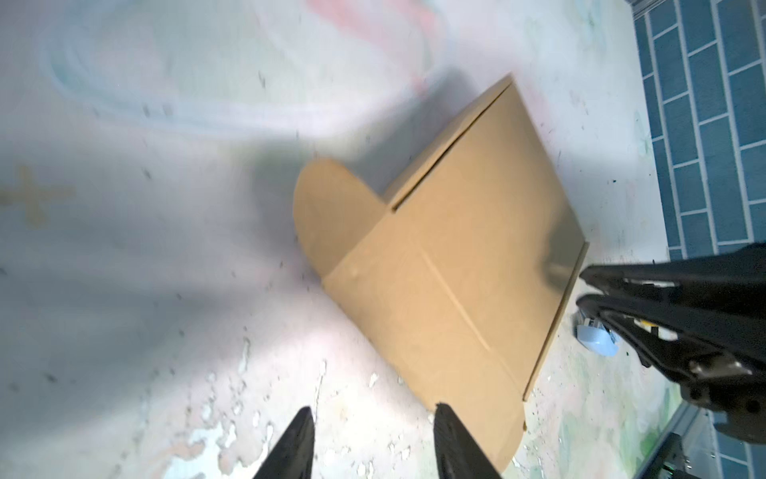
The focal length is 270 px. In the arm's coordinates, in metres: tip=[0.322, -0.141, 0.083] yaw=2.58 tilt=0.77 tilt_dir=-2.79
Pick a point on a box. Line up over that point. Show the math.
Box: pixel (448, 263)
Spot straight below the gripper: (304, 368)
Error right in the picture ≈ 0.061 m
Error up in the picture ≈ 0.056 m
Picture right, in the arm's axes = (cos(yaw), sin(yaw)) = (cos(2.58), sin(2.58)) = (-0.846, 0.533)
Picture up, in the arm's axes = (-sin(yaw), cos(yaw)) = (-0.533, -0.846)
Move = error right × picture right + error up × picture up = 0.061 × (-0.846, 0.533) + 0.056 × (-0.533, -0.846) = (-0.081, -0.015) m
Goal = tip + move = (0.322, -0.141) + (-0.081, -0.015) = (0.241, -0.156) m
Length of the move = √((-0.081)² + (-0.015)²) = 0.082 m
Lined up to begin with (within 0.02 m)? 0.082 ≥ 0.02, so no
